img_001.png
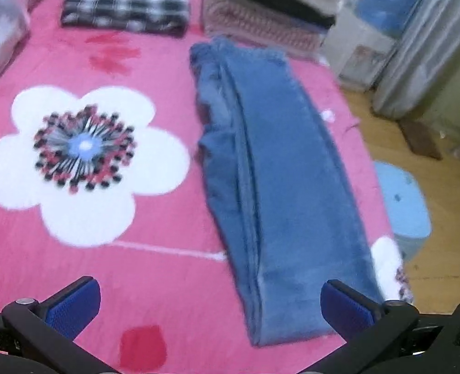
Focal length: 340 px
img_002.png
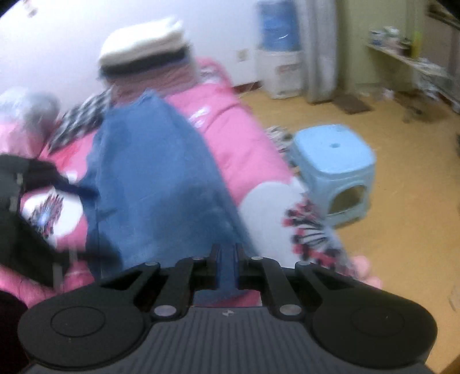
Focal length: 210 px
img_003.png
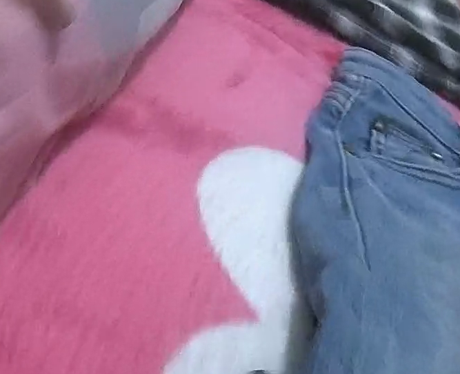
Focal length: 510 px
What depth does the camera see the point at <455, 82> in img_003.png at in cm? 40.5 centimetres
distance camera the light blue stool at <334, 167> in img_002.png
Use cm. 55.4 centimetres
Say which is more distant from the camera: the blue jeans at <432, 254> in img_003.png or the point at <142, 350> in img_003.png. the blue jeans at <432, 254> in img_003.png
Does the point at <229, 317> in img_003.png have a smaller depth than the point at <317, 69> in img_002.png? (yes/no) yes
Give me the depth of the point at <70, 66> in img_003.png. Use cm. 13.9 centimetres
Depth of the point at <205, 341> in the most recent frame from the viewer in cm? 15.5 centimetres
